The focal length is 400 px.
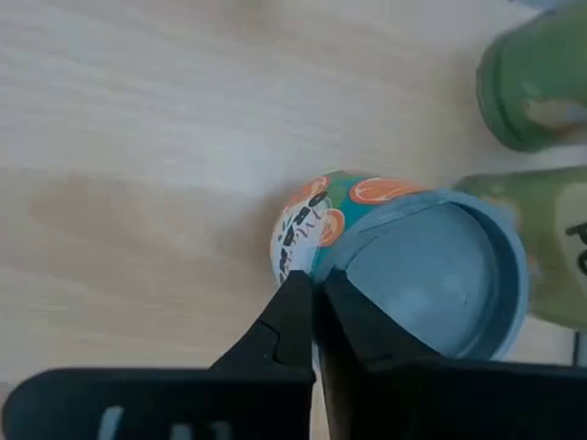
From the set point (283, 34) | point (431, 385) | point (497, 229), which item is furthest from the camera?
point (283, 34)

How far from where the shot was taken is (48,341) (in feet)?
0.493

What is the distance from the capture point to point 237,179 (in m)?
0.174

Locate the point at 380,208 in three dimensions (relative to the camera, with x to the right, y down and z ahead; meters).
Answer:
(0.023, -0.003, 0.110)

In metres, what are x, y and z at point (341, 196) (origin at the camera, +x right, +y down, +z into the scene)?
(0.014, -0.007, 0.122)

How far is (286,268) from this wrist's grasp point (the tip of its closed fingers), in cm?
1.9

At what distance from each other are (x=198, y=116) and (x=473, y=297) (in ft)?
0.406

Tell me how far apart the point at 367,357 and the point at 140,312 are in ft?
0.417

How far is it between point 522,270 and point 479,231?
0.017 m

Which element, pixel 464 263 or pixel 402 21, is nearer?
pixel 464 263

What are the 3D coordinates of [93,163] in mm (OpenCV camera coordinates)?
(-81, -23, 154)

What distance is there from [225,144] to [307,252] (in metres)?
0.077

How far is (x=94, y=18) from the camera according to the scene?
0.148 metres

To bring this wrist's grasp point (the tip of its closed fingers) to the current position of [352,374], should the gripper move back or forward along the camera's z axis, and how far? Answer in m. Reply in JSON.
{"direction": "back", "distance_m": 0.044}

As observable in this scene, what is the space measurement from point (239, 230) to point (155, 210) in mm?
37

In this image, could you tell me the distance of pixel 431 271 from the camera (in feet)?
0.399

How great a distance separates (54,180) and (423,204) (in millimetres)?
136

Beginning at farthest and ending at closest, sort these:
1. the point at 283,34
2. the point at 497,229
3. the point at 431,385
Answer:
the point at 283,34 → the point at 497,229 → the point at 431,385

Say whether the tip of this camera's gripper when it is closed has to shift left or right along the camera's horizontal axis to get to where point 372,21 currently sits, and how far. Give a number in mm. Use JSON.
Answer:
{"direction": "right", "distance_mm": 34}

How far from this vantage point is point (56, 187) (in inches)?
5.91

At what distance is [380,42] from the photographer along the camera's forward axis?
0.189 meters

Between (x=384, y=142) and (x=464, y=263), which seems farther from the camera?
(x=384, y=142)

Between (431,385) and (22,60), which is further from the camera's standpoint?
(22,60)

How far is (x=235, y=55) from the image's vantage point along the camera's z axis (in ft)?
0.549

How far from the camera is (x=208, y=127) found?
0.167 metres

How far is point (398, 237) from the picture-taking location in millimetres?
118

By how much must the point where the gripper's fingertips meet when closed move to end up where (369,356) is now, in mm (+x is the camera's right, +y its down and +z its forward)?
(9, 2, -47)
